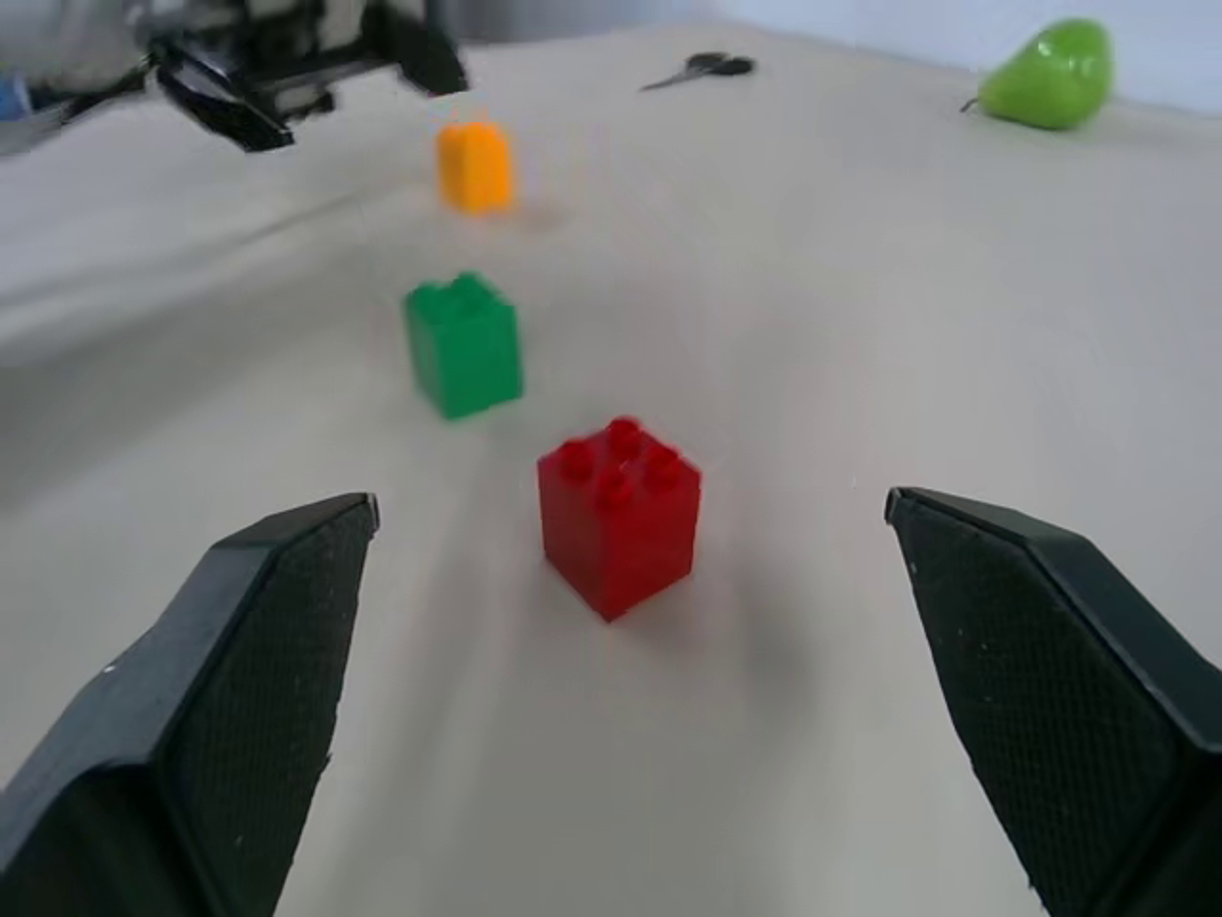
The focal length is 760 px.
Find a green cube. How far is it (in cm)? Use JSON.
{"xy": [461, 323], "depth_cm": 24.3}
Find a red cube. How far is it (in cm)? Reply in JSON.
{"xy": [617, 491], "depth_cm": 17.5}
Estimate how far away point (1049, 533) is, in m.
0.076
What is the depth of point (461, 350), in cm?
24.7
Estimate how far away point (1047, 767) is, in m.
0.069
